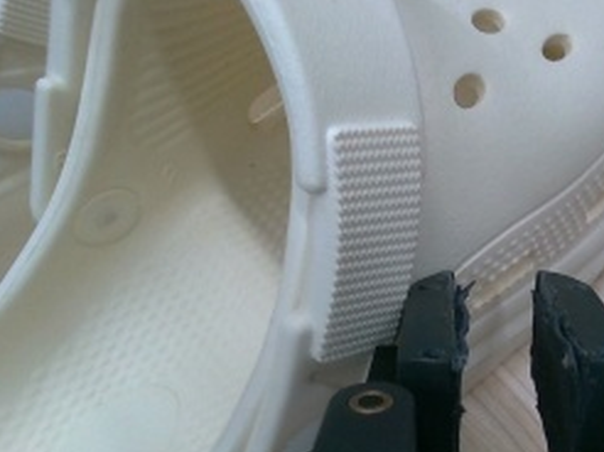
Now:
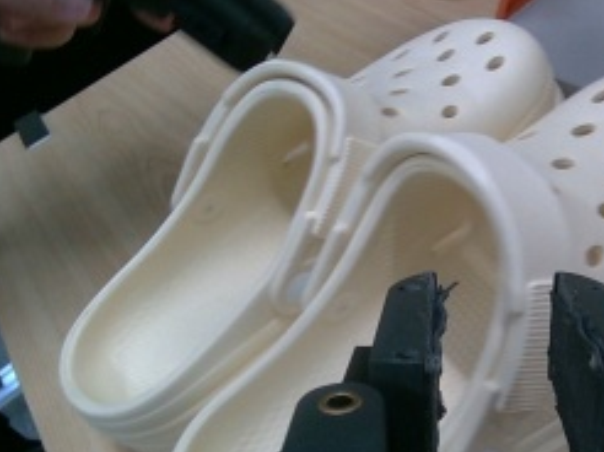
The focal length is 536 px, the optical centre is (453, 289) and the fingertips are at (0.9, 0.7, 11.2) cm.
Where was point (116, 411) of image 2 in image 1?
out of view
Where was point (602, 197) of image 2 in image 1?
[479, 2]
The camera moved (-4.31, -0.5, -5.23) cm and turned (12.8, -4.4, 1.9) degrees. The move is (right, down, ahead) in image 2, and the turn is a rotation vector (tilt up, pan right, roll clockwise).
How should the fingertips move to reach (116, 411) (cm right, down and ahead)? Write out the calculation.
Match in image 1: out of view, so can't triangulate
Depth ≈ 20.1 cm
Right of the camera ≈ -12.8 cm
Down from the camera ≈ 4.6 cm
Offset = (right, down, depth) - fingertips = (-12.8, 4.6, 20.1) - (0.9, 0.7, 11.2) = (-13.7, 3.9, 8.9) cm
If I closed now, would that point be between the fingertips? no
